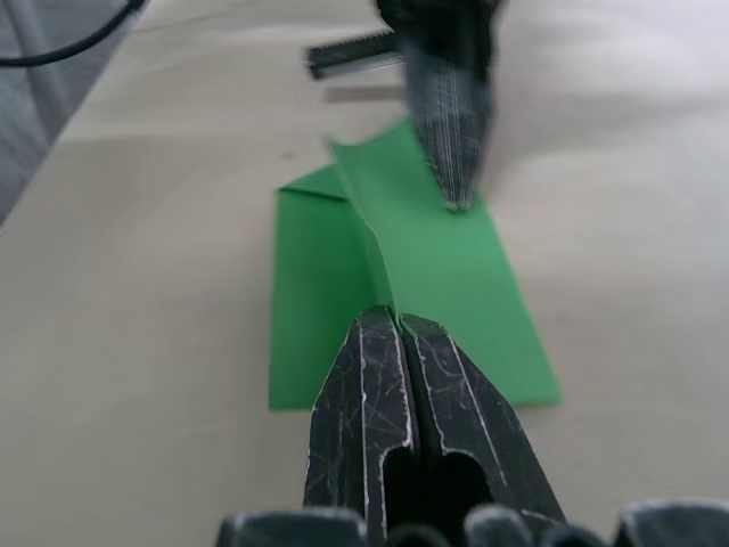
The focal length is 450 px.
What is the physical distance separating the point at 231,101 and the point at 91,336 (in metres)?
0.125

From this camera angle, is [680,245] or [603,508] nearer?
[603,508]

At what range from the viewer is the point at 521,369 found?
115 mm

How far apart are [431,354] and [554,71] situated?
18.3 centimetres

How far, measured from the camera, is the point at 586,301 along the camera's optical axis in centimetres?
12.6

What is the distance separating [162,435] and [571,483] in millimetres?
97

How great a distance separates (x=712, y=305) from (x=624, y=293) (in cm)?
2.2

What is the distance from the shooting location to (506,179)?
160mm

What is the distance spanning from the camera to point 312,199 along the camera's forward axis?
15.9 cm

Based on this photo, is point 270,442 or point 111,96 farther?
point 111,96

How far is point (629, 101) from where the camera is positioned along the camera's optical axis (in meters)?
0.184

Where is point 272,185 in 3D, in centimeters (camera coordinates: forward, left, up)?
(16.6, 3.4, 3.2)

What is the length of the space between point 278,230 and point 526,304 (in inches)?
3.24

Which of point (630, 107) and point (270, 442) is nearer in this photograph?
point (270, 442)

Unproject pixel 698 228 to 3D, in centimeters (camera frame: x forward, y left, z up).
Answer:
(13.9, -10.5, 1.3)

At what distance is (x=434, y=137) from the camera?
15.5cm

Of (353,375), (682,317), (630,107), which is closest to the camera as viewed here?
(353,375)

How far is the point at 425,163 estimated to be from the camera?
0.537ft

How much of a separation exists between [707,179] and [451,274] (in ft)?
0.332

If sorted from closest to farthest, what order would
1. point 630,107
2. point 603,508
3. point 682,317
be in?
point 603,508, point 682,317, point 630,107

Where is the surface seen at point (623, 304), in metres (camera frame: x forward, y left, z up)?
(0.125, -0.073, -0.010)

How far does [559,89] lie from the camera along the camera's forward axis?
19.3cm

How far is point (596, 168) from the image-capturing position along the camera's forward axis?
160 millimetres
